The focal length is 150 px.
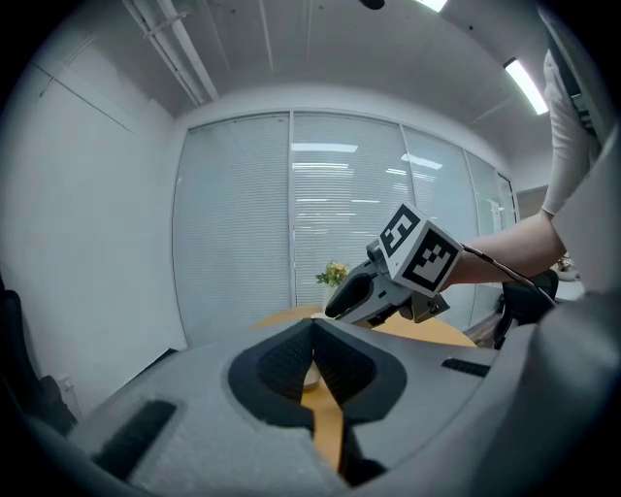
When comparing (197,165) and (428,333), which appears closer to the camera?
(428,333)

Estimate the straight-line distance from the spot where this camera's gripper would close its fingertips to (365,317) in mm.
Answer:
83

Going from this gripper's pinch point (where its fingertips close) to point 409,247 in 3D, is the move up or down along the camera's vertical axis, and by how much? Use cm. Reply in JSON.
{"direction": "up", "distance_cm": 5.5}

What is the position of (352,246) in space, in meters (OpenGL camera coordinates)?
(0.322, 0.018, -1.129)

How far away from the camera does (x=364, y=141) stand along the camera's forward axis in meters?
1.133

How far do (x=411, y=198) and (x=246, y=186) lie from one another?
1447mm

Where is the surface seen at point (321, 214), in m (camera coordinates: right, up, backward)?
(0.076, 0.266, -1.114)

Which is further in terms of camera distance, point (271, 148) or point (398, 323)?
point (271, 148)

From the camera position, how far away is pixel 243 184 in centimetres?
107.1

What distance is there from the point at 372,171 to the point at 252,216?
1073mm

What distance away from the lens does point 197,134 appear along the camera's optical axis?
102.8 centimetres

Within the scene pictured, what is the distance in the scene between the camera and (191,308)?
104.7 cm

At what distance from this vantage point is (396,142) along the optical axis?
115.3 cm

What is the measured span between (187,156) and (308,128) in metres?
1.186

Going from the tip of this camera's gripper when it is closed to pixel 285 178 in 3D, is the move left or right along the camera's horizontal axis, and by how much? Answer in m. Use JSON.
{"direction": "left", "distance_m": 0.216}

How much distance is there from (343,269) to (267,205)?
771 mm

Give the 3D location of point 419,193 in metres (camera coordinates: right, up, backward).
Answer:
(1.027, 0.523, -1.166)

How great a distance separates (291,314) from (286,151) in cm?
123.7

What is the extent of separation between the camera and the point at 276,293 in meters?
1.096

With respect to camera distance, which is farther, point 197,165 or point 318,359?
point 197,165

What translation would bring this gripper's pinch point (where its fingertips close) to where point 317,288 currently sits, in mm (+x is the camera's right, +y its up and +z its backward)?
(38, -262, -1005)

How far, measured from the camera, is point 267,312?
3.583 ft

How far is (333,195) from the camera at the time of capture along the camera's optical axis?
1.118 m

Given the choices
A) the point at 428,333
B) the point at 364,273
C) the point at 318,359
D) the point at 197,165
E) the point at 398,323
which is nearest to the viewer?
the point at 318,359

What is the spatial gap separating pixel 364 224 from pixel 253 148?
3.763 ft

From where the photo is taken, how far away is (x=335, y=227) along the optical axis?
112.0 centimetres

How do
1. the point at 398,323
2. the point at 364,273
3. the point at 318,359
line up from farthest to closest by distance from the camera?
the point at 398,323, the point at 364,273, the point at 318,359
